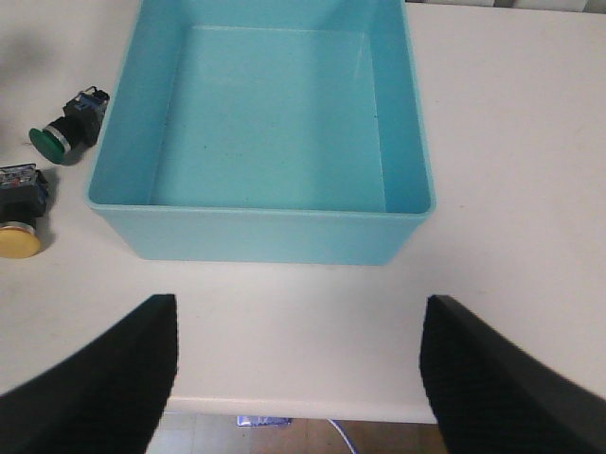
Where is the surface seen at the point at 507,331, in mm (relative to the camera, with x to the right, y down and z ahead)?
(169, 95, 385)

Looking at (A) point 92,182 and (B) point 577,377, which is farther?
(B) point 577,377

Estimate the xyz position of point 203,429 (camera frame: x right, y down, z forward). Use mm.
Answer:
(-217, 480, 1053)

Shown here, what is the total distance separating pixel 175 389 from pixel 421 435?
0.906 m

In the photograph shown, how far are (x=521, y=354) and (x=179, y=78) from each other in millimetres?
476

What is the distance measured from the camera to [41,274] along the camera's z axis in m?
0.390

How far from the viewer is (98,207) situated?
0.308m

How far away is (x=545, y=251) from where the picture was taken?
0.423 meters

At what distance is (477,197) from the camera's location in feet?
1.470

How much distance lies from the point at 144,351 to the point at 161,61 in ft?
1.369

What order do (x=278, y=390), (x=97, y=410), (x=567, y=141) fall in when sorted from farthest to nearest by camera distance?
(x=567, y=141) → (x=278, y=390) → (x=97, y=410)

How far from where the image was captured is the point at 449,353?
0.328 feet

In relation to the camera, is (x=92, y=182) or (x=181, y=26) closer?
(x=92, y=182)

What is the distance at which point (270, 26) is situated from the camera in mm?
540

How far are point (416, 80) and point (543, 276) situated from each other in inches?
8.06

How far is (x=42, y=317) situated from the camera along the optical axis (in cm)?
37.2

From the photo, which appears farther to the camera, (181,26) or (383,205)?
(181,26)

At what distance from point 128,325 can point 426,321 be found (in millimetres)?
69

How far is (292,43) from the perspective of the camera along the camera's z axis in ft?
1.746

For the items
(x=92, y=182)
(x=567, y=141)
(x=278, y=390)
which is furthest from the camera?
(x=567, y=141)

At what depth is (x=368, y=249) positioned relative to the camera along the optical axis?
0.367m

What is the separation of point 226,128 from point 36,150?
0.182 metres

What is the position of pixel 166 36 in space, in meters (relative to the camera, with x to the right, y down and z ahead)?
(-0.134, -0.180, 0.471)
